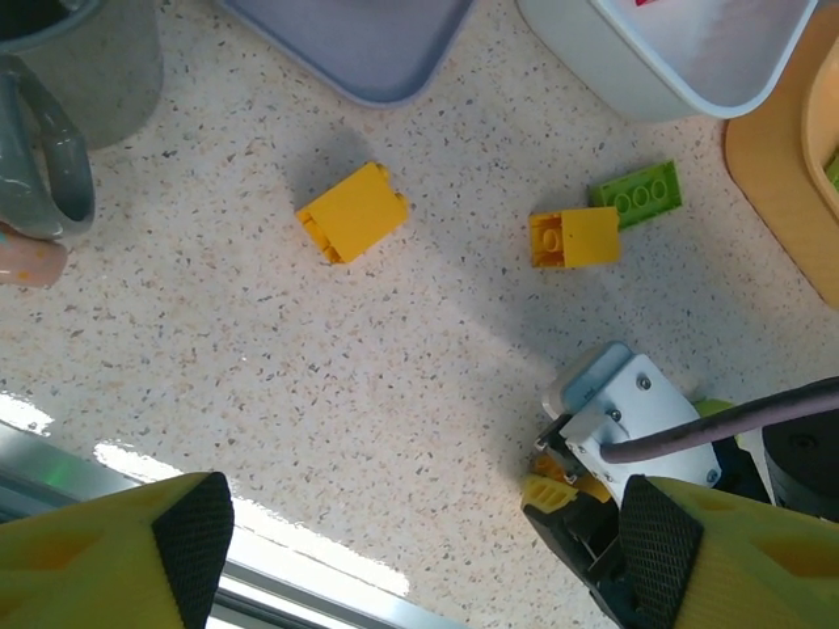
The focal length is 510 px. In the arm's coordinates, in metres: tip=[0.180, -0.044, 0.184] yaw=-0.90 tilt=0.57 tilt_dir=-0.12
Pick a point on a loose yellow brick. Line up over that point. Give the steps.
Loose yellow brick: pixel (350, 211)
Going straight down, the gripper lands at: (281, 355)
Error right in the picture: about 0.026 m
Error up in the picture: about 0.069 m
Picture right, in the arm's axes = (cos(yaw), sin(yaw)) = (cos(-0.90), sin(-0.90)) = (0.622, -0.783)
Picture up, in the arm's axes = (-sin(yaw), cos(yaw)) = (0.783, 0.622)
Move = error right * picture right + error up * picture up = 0.026 * (0.622, -0.783) + 0.069 * (0.783, 0.622) = (0.070, 0.023) m
Goal = tip + move = (0.180, -0.044) + (0.070, 0.023) = (0.250, -0.021) m
Distance to move = sqrt(0.070^2 + 0.023^2) = 0.074 m
Lined up before moving (within 0.02 m)? 0.074 >= 0.02, so no
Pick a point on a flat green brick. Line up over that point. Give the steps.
Flat green brick: pixel (637, 194)
Going straight down, the gripper lands at: (281, 355)
Error right in the picture: about 0.220 m
Error up in the picture: about 0.091 m
Picture right, in the arm's axes = (cos(yaw), sin(yaw)) = (cos(-0.90), sin(-0.90)) = (0.622, -0.783)
Picture up, in the arm's axes = (-sin(yaw), cos(yaw)) = (0.783, 0.622)
Move = error right * picture right + error up * picture up = 0.220 * (0.622, -0.783) + 0.091 * (0.783, 0.622) = (0.208, -0.116) m
Goal = tip + move = (0.180, -0.044) + (0.208, -0.116) = (0.388, -0.160) m
Distance to move = sqrt(0.208^2 + (-0.116)^2) = 0.238 m
Lined up before moving (within 0.02 m)? 0.238 >= 0.02, so no
